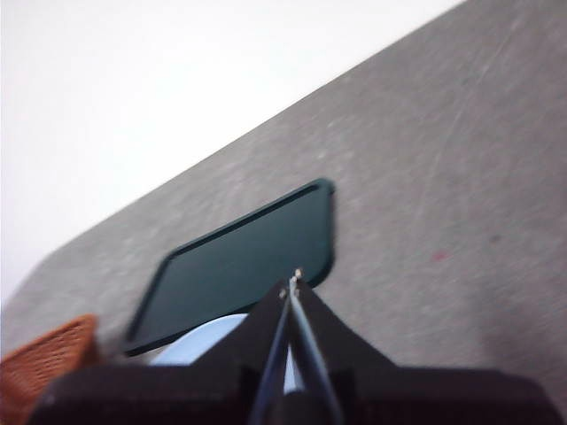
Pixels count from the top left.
What's the camera depth reading for the point at [172, 230], in inches? Leave out the unit.
25.1
what's the real distance the point at [214, 363] to the point at [172, 230]
Use inches. Leave out the unit.
23.1
What is the true 3D distance from the point at [413, 168] to the point at [537, 326], in inches? Leave out the unit.
7.9
Is the point at [537, 326] farther from the camera than the point at [413, 63], or is it the other way around?
point at [413, 63]
camera to the point at [346, 59] longer than camera to the point at [214, 363]? (yes/no)
yes
